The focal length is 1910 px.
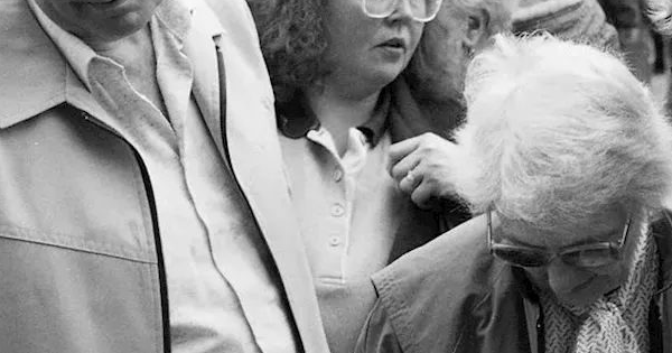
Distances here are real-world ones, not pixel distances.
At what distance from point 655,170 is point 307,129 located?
1.00m

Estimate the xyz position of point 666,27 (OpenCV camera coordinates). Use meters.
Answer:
(0.42, -0.19, 2.39)

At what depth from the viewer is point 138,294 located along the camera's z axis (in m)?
2.59

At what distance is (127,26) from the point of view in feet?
8.67

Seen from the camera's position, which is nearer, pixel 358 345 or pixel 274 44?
pixel 358 345

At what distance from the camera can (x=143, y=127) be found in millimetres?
2737

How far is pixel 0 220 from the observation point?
99.0 inches

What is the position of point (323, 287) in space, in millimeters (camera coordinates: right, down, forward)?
(-21, 186, 3225)

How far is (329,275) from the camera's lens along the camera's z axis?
323 centimetres

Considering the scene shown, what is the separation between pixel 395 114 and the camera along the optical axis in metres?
3.43

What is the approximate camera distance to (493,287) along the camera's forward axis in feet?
8.42

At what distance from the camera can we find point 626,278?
8.32 feet

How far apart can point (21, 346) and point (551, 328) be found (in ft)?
2.28

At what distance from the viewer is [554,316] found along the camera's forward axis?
2553 mm

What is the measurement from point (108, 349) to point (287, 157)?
0.83m

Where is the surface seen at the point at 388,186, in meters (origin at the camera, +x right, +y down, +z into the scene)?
(0.09, 0.02, 3.27)

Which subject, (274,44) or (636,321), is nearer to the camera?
(636,321)

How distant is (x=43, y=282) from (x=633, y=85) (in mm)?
815

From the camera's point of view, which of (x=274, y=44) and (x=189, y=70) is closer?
(x=189, y=70)

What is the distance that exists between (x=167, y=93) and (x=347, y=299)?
2.02ft

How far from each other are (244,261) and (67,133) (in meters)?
0.34
